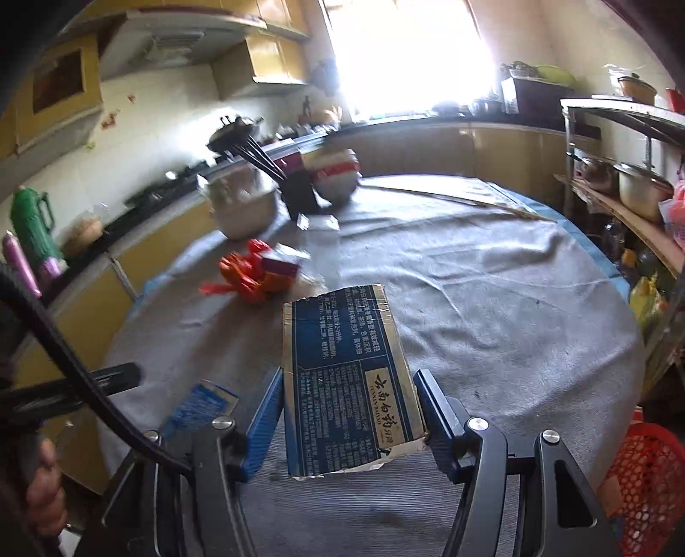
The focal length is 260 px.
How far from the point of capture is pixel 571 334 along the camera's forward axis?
0.564ft

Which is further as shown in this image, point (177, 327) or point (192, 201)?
point (192, 201)

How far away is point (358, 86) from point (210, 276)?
207.0cm

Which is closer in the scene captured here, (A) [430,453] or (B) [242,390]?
(A) [430,453]

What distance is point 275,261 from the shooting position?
0.262m

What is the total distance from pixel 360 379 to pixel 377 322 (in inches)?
1.11

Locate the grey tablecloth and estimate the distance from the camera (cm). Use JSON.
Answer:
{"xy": [492, 300], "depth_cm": 23.5}

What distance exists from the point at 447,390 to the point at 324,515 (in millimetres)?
122

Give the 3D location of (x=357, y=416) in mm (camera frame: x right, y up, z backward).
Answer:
(4, -42, -90)

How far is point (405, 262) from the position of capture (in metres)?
0.324

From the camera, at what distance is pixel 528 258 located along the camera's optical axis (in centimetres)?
27.2

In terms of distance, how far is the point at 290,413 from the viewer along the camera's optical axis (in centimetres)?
9.3

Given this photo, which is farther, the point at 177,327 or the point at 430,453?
the point at 177,327

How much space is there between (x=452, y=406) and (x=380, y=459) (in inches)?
1.24

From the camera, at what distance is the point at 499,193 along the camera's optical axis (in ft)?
1.535

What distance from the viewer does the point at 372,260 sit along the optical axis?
34.6 cm

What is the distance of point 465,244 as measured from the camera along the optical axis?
0.328m

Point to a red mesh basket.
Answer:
(638, 476)

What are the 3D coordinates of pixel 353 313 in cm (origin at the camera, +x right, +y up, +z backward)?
(0.3, -0.5, -12.2)
